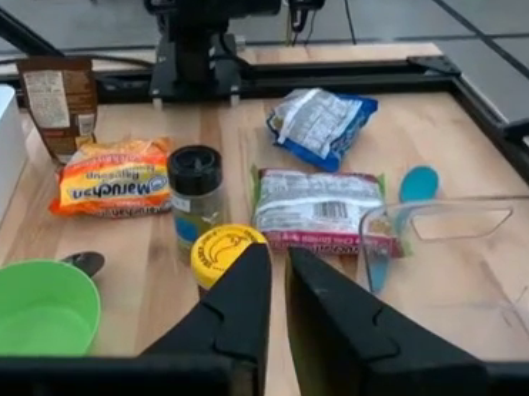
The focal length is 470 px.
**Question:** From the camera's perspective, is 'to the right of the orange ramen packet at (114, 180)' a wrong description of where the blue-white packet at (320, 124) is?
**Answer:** no

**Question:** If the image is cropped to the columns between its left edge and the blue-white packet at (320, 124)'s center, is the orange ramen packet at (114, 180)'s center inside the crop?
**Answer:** yes

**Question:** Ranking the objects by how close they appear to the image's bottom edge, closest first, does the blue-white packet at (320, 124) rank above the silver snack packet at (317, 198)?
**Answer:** no

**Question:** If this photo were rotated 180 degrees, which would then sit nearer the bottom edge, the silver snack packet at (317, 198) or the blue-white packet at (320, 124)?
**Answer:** the blue-white packet

